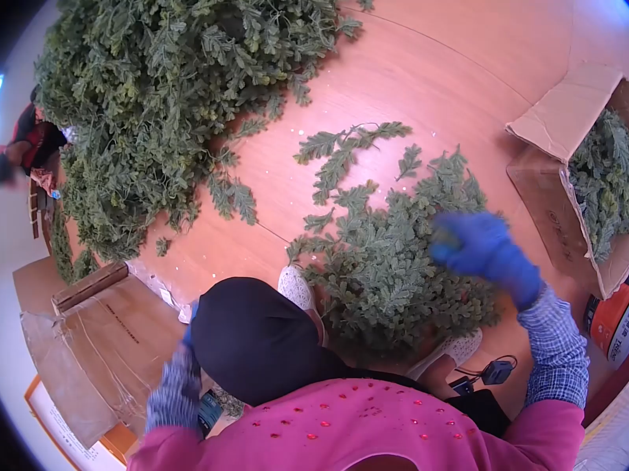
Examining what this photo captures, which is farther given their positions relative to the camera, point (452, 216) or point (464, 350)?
point (464, 350)

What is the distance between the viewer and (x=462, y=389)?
0.51 metres

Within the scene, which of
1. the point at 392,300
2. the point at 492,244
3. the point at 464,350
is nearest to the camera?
the point at 492,244

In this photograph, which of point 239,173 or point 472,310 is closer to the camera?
point 472,310

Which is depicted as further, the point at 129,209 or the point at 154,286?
the point at 154,286

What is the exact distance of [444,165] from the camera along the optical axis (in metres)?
0.42

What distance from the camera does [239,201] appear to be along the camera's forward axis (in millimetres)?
582

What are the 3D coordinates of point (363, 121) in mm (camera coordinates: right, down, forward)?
(100, -244, 466)

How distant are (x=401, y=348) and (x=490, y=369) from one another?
332 millimetres

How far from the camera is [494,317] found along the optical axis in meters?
0.46

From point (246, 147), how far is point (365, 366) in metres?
0.64

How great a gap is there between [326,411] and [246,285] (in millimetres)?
156

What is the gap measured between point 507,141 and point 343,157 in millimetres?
375

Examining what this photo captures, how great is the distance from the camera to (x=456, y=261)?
27.2 centimetres

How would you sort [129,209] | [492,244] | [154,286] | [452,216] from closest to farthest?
[492,244]
[452,216]
[129,209]
[154,286]

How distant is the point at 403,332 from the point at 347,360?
0.650ft

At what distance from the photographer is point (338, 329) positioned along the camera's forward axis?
1.791 feet

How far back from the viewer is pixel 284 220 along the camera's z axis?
0.57m

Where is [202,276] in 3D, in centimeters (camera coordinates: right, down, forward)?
(-36.5, 13.0, 71.5)

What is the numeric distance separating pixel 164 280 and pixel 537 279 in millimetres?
1046

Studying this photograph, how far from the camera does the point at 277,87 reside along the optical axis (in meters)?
0.48

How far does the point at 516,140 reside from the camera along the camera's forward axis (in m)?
0.37

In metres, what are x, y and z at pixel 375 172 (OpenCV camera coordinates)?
(0.127, -0.134, 0.489)
